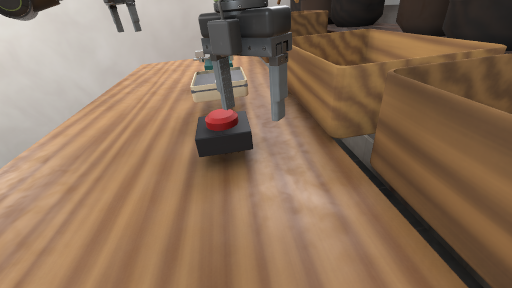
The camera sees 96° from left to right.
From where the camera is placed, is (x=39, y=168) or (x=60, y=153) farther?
(x=60, y=153)

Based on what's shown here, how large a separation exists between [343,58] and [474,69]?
501 millimetres

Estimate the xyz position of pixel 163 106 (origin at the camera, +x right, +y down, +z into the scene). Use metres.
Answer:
(-0.269, -0.109, 0.674)

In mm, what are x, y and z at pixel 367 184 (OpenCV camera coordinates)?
(156, 57, 324)

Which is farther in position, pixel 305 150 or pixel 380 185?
pixel 380 185

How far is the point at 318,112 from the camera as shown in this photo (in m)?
0.47

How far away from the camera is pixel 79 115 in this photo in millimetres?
670

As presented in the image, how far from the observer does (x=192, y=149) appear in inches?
17.64

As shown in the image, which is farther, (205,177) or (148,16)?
(148,16)

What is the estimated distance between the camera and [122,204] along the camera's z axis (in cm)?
33.2

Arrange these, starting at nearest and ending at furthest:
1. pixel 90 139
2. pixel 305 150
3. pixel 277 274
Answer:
pixel 277 274 → pixel 305 150 → pixel 90 139

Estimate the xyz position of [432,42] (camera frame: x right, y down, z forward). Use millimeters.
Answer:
(394, -227, 518)

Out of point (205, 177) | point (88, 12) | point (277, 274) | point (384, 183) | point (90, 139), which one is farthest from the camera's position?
point (88, 12)

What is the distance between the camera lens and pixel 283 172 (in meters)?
0.36

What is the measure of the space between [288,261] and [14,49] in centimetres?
251.1

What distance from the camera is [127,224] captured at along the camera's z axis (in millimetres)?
299

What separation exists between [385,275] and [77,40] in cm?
232.6

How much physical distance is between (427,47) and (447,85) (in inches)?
11.81

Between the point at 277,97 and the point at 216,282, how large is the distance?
0.21 metres

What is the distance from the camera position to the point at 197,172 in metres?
0.38

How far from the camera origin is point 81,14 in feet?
5.54

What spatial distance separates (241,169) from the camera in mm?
379

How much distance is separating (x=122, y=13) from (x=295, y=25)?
1.46 meters
